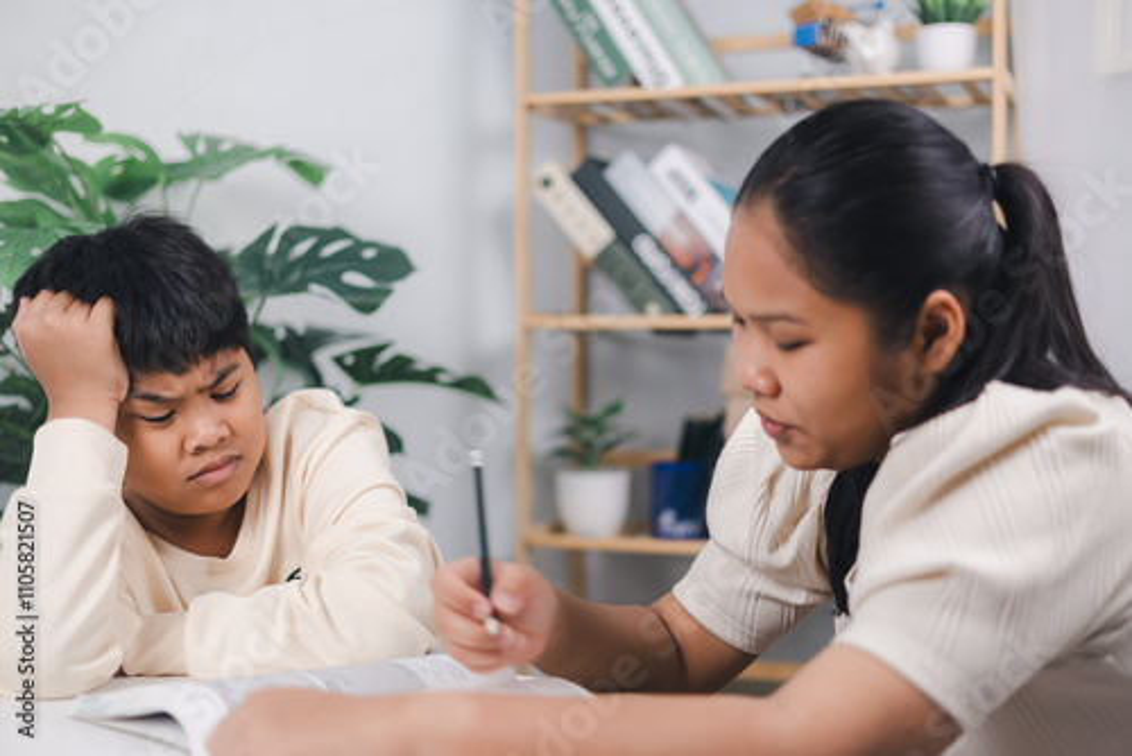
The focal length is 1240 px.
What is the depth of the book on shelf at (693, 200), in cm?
211.9
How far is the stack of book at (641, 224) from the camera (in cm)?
213.5
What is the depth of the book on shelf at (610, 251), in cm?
216.0
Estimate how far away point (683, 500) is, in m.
2.201
